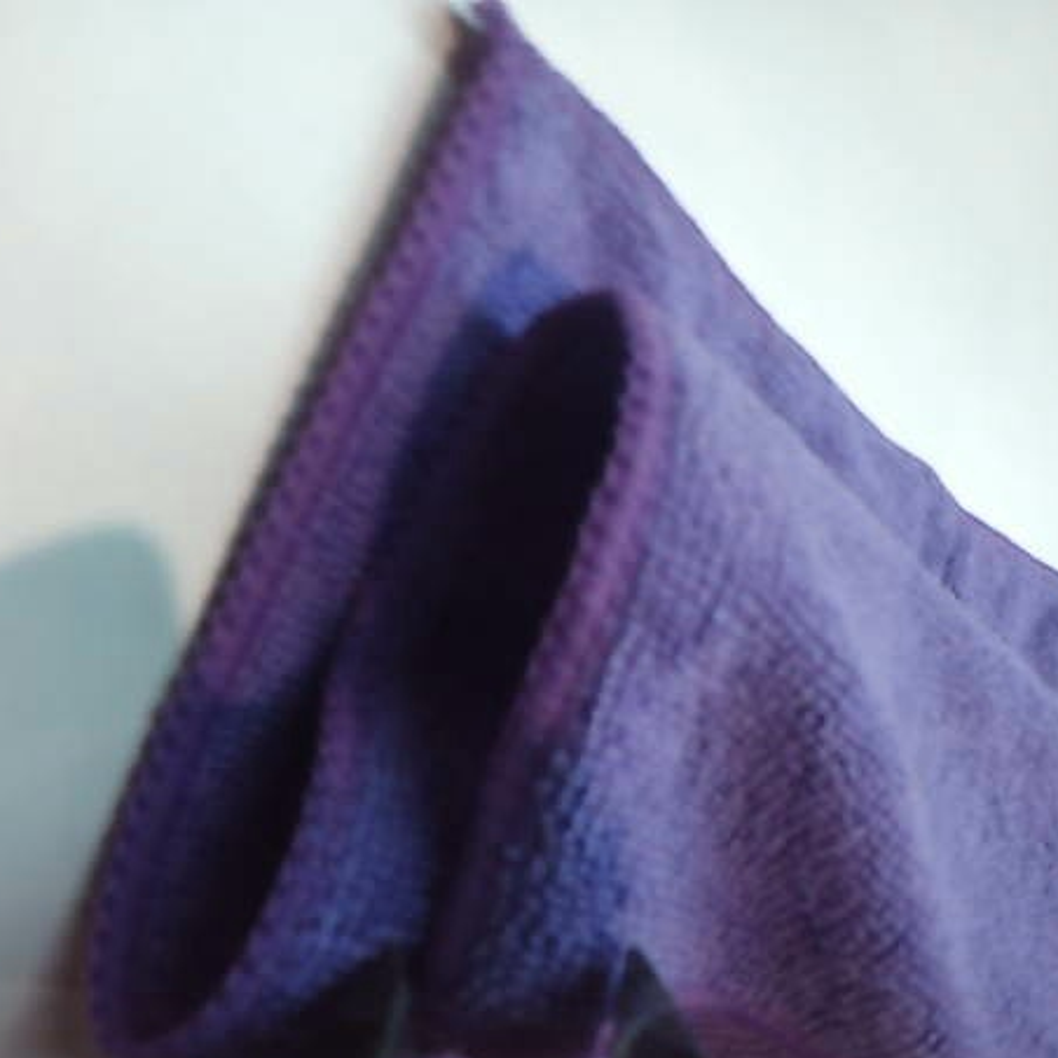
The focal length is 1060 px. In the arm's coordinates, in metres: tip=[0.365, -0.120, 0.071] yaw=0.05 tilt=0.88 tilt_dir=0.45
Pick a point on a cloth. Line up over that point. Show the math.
Cloth: at (595, 654)
Going straight down, the gripper lands at: (459, 956)
Error right in the image ≈ 0.013 m
Error up in the image ≈ 0.027 m
Image right, in the arm's axes = (cos(yaw), sin(yaw)) = (cos(0.05), sin(0.05)) = (0.999, 0.050)
Image up, in the arm's axes = (-sin(yaw), cos(yaw)) = (-0.050, 0.999)
Move = error right × image right + error up × image up = 0.013 × (0.999, 0.050) + 0.027 × (-0.050, 0.999) = (0.012, 0.028) m
Goal = tip + move = (0.365, -0.120) + (0.012, 0.028) = (0.377, -0.092) m
Distance to move = √(0.012² + 0.028²) = 0.030 m
Lined up before moving (within 0.02 m)? 0.030 ≥ 0.02, so no
